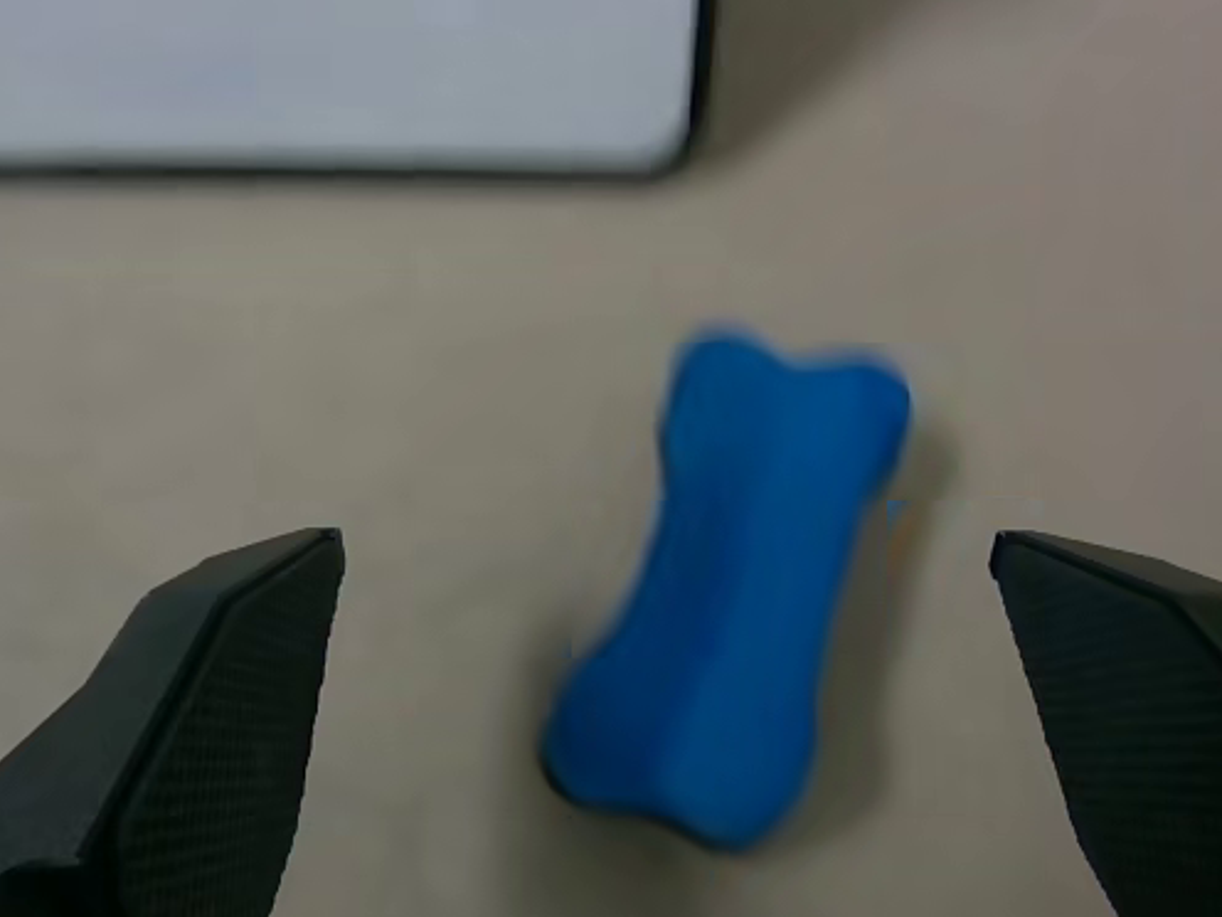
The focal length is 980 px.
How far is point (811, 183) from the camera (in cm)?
18.1
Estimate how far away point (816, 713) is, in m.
0.126
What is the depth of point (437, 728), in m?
0.128
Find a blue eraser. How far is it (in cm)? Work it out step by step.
Pixel: (735, 582)
Opposite edges: (655, 818), (802, 361)
Span in the image = √((802 - 655)² + (818 - 361)²) = 480 px
Real span ≈ 6.9 cm
Depth = focal length × real span / span in the image = 980 × 6.9 / 480 = 14.1 cm
